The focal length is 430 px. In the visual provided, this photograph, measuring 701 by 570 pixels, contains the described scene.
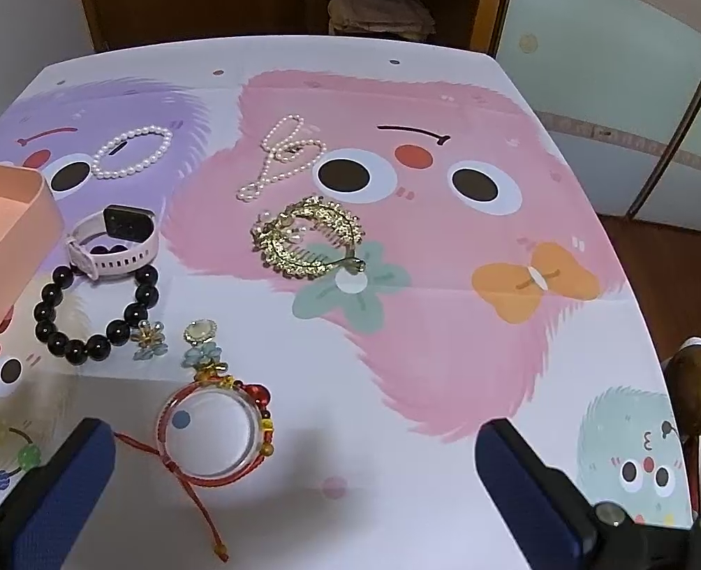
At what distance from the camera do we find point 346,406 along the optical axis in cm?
22.6

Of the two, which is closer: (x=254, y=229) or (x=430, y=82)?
(x=254, y=229)

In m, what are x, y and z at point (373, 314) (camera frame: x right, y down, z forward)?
(0.014, 0.018, 0.262)

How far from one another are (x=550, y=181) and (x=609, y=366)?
0.613ft

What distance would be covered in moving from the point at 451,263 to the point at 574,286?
0.101 m

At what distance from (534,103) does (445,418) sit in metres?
1.051

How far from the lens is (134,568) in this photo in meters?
0.159

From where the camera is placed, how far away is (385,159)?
354 millimetres

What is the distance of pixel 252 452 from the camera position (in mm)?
205

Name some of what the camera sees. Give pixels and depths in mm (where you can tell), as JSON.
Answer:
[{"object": "gold flower brooch", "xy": [150, 338], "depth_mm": 232}, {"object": "black bead bracelet", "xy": [96, 311]}, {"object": "pink-strapped smartwatch", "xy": [117, 242]}, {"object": "gold leaf hair comb", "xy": [309, 235], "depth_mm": 295}, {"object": "looped pearl necklace", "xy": [285, 154]}, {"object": "pearl bracelet", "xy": [133, 152]}]

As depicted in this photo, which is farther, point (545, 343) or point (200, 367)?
point (545, 343)

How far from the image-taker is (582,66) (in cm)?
89.6

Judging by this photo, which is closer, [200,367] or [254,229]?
[200,367]

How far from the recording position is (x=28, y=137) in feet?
1.155

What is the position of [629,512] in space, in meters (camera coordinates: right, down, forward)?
(0.179, 0.136, 0.196)

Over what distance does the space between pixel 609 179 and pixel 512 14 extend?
0.709m

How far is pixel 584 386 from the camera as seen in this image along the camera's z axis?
24.5 cm

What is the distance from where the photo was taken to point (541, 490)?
0.075 m
